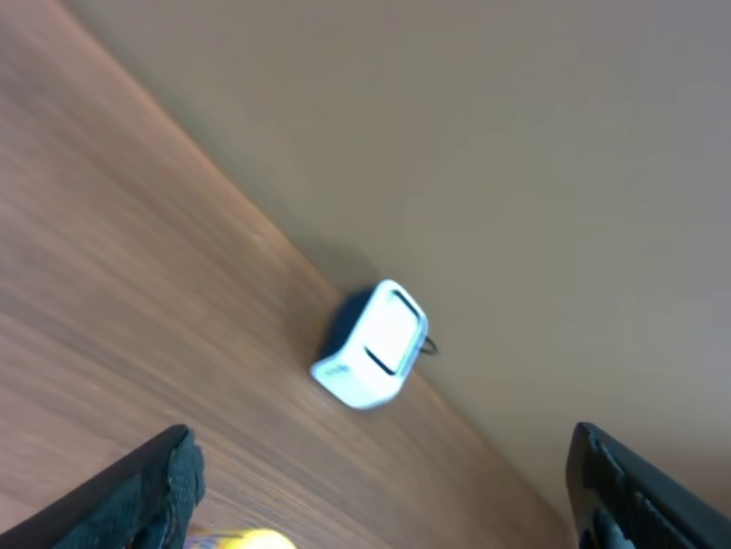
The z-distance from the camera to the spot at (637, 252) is 20 inches.
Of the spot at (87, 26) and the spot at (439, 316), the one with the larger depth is the spot at (439, 316).
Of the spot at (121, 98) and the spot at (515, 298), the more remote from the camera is the spot at (515, 298).
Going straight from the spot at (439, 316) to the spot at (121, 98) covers 17 inches.
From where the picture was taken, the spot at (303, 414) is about 20 inches away.
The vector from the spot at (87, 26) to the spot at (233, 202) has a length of 8 inches.
